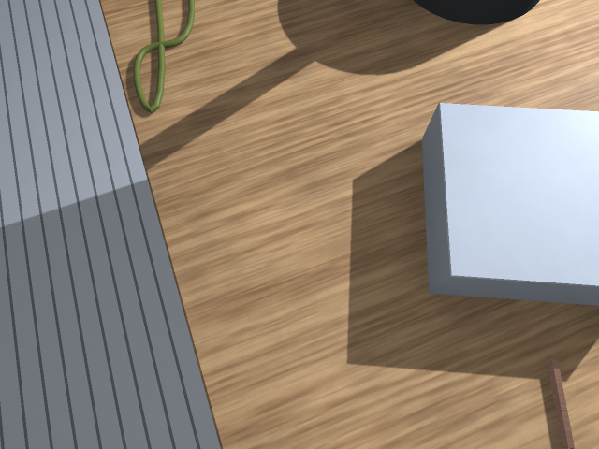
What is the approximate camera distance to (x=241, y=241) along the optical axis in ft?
1.094

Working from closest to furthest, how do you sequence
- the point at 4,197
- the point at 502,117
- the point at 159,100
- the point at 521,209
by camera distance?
the point at 521,209
the point at 502,117
the point at 159,100
the point at 4,197

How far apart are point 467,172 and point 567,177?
0.238ft

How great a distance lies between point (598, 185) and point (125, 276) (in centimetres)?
111.6

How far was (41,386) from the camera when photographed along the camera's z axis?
1.029 m

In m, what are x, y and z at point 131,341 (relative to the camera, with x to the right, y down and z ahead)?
(-0.446, 0.312, 1.069)

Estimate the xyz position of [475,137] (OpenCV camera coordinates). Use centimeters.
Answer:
(13.5, -6.6, 30.9)

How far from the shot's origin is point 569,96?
1.266ft

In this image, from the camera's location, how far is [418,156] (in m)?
0.363

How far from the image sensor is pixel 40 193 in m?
1.242

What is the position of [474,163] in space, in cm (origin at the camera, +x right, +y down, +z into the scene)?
(13.1, -4.6, 30.0)

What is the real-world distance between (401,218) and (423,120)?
0.105 metres

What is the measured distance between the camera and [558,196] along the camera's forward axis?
0.948ft

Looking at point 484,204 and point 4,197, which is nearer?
point 484,204

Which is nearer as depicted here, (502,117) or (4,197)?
(502,117)

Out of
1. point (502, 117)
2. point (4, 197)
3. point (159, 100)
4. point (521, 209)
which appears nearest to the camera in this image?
point (521, 209)

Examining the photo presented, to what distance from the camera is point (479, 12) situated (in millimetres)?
409

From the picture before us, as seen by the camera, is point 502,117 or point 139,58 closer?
point 502,117

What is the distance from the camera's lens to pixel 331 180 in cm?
35.5

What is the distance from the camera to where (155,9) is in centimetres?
43.0

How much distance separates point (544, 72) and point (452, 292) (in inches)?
10.03

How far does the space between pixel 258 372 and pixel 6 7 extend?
6.304 ft

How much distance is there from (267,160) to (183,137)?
82mm
